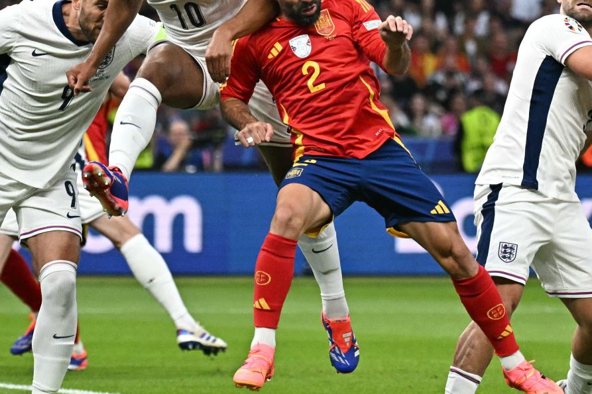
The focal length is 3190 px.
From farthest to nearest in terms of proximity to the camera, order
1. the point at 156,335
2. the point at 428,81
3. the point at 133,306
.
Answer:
1. the point at 428,81
2. the point at 133,306
3. the point at 156,335

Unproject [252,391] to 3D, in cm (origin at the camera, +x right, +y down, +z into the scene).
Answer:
(-25, 113, 1857)

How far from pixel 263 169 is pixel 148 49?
20.3 m

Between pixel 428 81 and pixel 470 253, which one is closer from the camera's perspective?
pixel 470 253

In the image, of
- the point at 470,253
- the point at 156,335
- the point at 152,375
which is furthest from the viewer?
the point at 156,335

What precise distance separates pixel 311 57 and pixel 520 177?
1295 mm

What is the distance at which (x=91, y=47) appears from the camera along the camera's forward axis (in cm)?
1522

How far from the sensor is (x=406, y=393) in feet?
60.8

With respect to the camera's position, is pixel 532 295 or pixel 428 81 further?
pixel 428 81

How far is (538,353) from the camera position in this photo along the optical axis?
23.1 meters

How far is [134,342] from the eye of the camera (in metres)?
24.9

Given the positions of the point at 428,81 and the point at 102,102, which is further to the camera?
the point at 428,81

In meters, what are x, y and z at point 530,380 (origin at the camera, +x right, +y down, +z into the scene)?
(1.01, 0.79, 13.81)

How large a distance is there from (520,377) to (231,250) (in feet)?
73.6

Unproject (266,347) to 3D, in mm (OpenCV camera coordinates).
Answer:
(-130, 673, 14241)

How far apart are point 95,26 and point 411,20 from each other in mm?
28841

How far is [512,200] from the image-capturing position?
14.1 metres

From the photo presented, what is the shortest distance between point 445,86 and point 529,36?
2675 centimetres

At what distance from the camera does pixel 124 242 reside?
71.9 feet

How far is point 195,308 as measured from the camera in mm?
30184

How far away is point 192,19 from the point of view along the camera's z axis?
54.1 ft

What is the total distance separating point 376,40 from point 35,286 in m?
6.30

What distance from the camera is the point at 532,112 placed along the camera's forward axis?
47.0 ft
